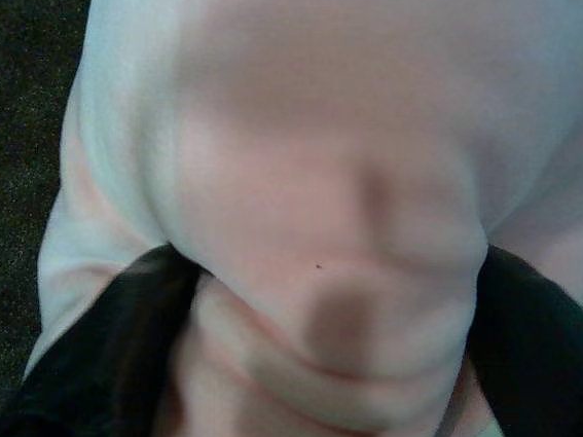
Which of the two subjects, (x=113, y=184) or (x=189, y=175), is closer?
(x=189, y=175)

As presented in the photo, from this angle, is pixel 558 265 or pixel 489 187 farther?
pixel 558 265

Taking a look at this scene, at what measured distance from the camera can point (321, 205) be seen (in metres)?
0.067

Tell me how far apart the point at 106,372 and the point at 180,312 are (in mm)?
19

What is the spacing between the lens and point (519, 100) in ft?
0.229

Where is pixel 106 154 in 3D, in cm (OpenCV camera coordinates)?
(-4.0, -1.4, 9.0)

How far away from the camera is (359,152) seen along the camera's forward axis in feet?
0.216

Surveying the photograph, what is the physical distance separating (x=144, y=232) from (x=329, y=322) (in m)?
0.049

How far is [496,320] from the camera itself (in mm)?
74

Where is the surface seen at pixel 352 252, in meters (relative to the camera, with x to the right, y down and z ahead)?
(0.010, 0.005, 0.067)

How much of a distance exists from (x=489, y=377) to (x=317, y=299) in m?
0.038

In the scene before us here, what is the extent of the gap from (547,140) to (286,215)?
0.051m

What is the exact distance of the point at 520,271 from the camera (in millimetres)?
74

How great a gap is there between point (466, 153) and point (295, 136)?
28 millimetres

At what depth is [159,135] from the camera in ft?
0.241

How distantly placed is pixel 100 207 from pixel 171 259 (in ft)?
0.120

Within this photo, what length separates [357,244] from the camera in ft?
0.219

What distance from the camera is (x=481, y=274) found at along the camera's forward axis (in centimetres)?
7.6

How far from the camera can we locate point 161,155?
0.074m

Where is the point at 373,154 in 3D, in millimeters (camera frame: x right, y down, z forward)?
(13, -10, 66)

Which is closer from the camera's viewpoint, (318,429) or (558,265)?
(318,429)
